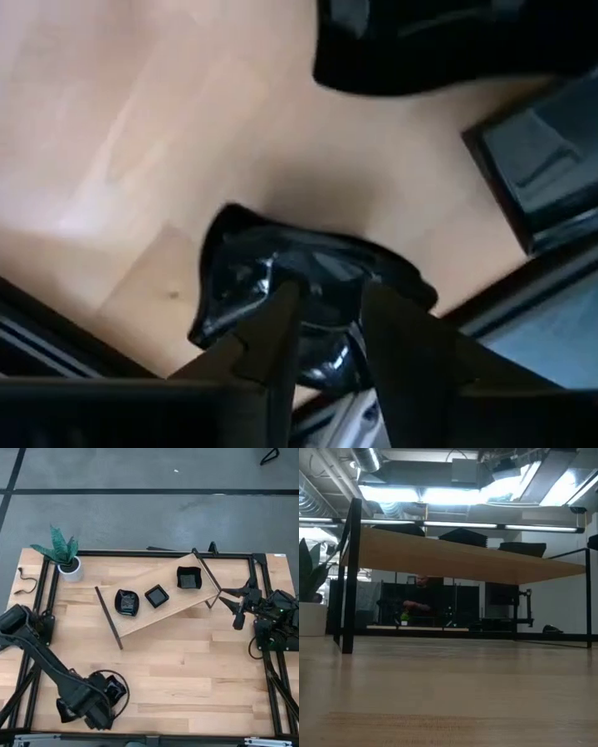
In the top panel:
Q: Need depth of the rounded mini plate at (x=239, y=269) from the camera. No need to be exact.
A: It's about 19 cm away.
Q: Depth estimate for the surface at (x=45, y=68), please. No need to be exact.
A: Close to 17 cm.
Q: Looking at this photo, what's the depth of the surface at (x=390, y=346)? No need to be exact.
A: Looks like 7 cm.
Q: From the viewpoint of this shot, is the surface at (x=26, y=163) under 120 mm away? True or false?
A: False
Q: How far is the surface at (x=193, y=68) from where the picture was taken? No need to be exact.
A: It's about 17 cm away.
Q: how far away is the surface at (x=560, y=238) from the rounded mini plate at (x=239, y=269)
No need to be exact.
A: It comes to 14 cm.
